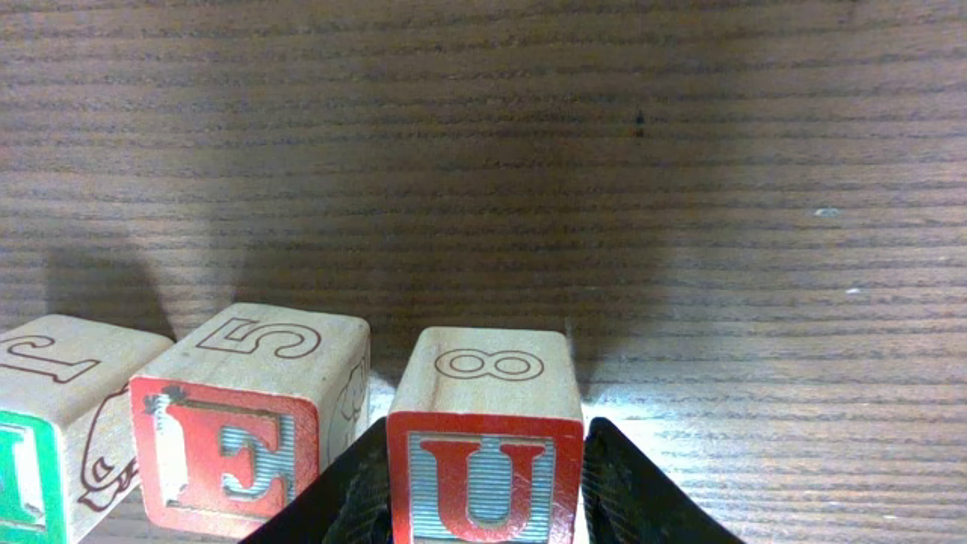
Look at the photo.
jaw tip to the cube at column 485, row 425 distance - 2.5 centimeters
